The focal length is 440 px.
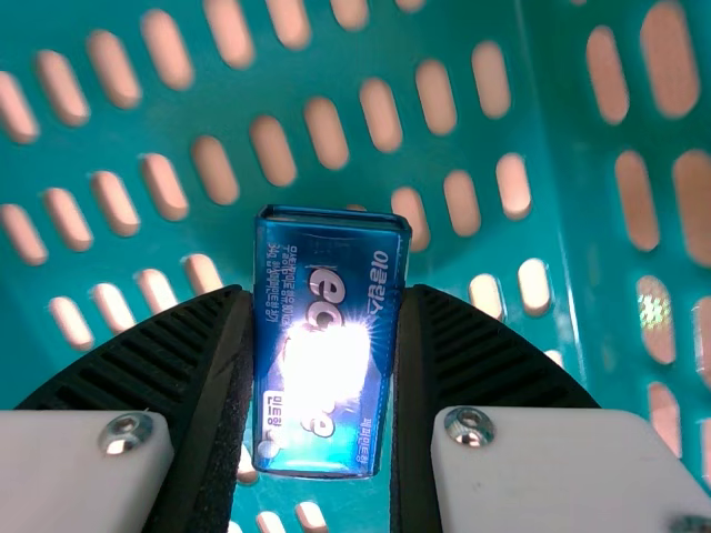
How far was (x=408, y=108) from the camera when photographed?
13.8 centimetres

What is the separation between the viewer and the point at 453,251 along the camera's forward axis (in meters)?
0.15

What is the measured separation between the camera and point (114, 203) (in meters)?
0.14

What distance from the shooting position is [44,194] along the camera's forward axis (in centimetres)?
14.1

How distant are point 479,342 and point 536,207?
7.0cm

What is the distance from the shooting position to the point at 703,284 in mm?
105

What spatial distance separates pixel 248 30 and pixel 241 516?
18.7 centimetres

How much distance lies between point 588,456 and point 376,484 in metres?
0.14

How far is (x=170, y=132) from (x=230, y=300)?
0.06m

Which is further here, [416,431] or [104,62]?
[104,62]

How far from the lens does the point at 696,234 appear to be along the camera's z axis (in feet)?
0.34

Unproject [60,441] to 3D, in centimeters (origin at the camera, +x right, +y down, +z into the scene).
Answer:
(-4.4, 2.7, 6.4)

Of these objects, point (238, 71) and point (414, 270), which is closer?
point (238, 71)

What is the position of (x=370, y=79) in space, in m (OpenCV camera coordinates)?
(0.005, -0.056, 0.135)

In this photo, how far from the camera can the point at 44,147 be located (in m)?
0.14

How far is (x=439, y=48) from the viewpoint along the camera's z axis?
13.3 cm
